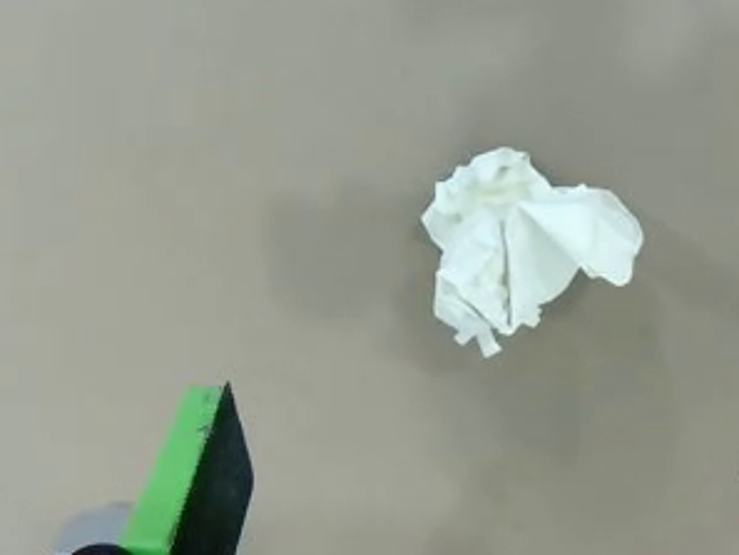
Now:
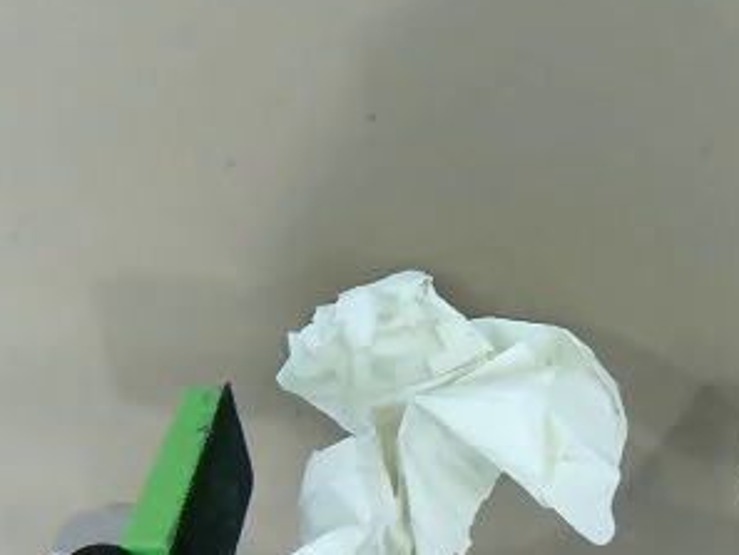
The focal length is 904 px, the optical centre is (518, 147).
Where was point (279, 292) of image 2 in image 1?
[428, 168]
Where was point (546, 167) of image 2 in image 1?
[603, 94]
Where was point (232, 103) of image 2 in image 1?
[418, 43]
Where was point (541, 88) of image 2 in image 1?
[604, 45]
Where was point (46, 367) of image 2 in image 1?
[243, 224]
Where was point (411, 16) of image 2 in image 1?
out of view
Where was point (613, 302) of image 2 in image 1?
[638, 185]
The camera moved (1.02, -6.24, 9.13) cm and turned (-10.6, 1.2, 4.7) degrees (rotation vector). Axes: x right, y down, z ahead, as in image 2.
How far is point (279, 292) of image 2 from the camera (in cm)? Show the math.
In image 1: (428, 168)
Lens distortion: small
Corrected for the turn = (428, 168) rotated by (10.6, -1.2, -4.7) degrees = (403, 8)
Parallax in y = 8 − 292 = -284 px
Pixels from centre = 8 − 147 = -139 px
Depth = (focal length × move down − pixels from centre × move ahead) ÷ parallax = (904 × (-6.24) − (-139) × 9.13) ÷ (-284) = (-5640.96 − (-1269.07)) ÷ (-284) = -4371.89 ÷ (-284) = 15.4 cm
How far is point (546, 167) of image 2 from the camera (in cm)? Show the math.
In image 1: (603, 94)
Lens distortion: small
Corrected for the turn = (603, 94) rotated by (10.6, -1.2, -4.7) degrees = (574, -84)
Parallax in y = -84 − 167 = -251 px
Pixels from centre = -84 − 147 = -231 px
Depth = (focal length × move down − pixels from centre × move ahead) ÷ parallax = (904 × (-6.24) − (-231) × 9.13) ÷ (-251) = (-5640.96 − (-2109.03)) ÷ (-251) = -3531.93 ÷ (-251) = 14.1 cm
